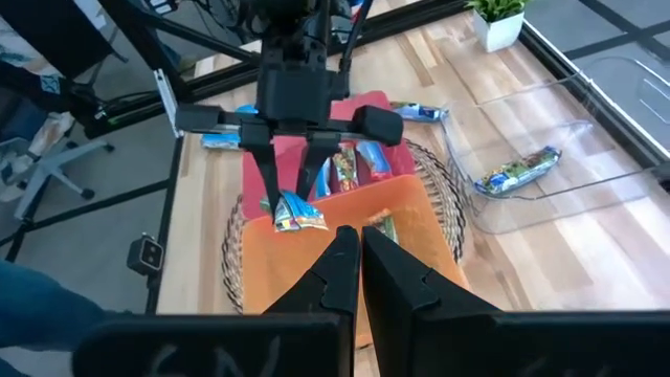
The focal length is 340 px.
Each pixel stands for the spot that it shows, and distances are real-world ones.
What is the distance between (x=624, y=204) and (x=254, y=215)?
0.493 metres

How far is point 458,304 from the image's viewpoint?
0.061 metres

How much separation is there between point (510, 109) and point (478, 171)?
14.0 cm

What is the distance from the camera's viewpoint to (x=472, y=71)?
2.101ft

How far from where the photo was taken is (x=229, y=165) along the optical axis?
2.175 feet

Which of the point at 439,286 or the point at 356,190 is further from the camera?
the point at 356,190

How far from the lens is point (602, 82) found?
547 mm

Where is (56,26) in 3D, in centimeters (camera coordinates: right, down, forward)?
(-218.6, -126.3, 267.1)

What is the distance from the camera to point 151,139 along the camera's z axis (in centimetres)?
224.7

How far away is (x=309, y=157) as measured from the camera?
0.291 meters

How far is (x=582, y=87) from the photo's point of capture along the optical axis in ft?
1.770

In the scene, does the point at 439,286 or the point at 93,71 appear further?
the point at 93,71

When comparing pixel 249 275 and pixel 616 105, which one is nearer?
pixel 249 275

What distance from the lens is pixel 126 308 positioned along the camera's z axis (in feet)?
4.987

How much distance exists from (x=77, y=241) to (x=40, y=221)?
0.432m

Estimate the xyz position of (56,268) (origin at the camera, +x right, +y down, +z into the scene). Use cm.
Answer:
(-146.4, 43.3, 178.7)

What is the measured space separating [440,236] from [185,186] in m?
0.488

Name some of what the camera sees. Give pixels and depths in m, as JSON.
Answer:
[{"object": "bar", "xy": [298, 216], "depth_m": 0.271}, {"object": "orange bin", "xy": [283, 260], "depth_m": 0.507}]
